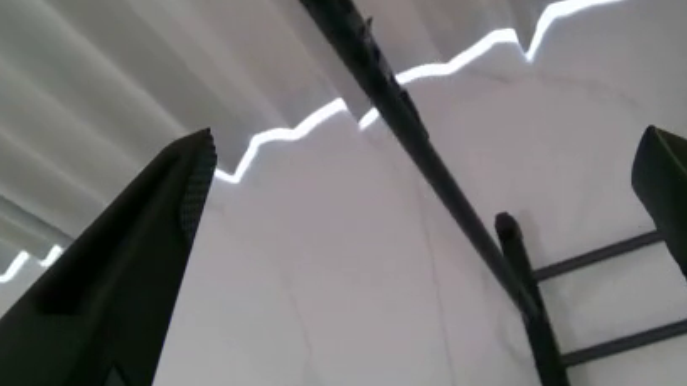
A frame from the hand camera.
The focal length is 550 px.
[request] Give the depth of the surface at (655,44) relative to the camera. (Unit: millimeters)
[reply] 1017 mm
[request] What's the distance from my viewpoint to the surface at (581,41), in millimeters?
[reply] 1119 mm
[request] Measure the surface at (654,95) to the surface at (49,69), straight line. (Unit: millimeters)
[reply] 1227 mm
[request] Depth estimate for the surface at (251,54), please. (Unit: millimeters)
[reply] 1253 mm
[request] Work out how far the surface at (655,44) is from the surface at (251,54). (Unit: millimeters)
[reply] 856 mm
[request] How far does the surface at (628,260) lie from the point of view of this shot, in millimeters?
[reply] 816 mm
